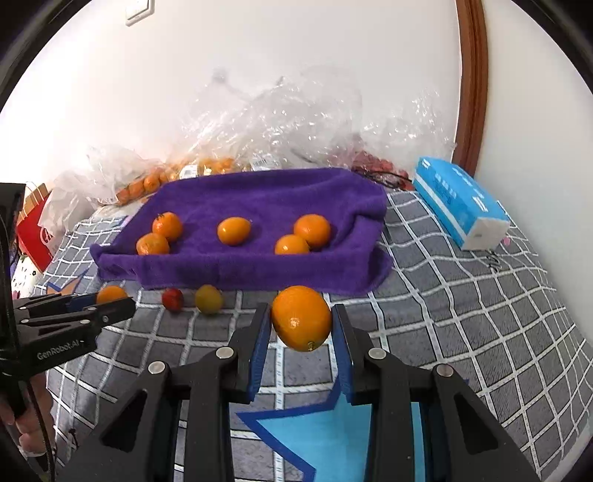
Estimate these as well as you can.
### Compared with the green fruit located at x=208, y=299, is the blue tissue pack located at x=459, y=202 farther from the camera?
yes

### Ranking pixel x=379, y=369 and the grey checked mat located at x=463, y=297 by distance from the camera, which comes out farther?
grey checked mat located at x=463, y=297

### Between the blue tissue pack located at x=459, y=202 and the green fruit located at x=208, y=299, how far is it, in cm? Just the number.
30

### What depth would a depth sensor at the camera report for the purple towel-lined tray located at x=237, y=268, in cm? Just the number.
21

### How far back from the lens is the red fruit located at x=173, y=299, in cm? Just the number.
20

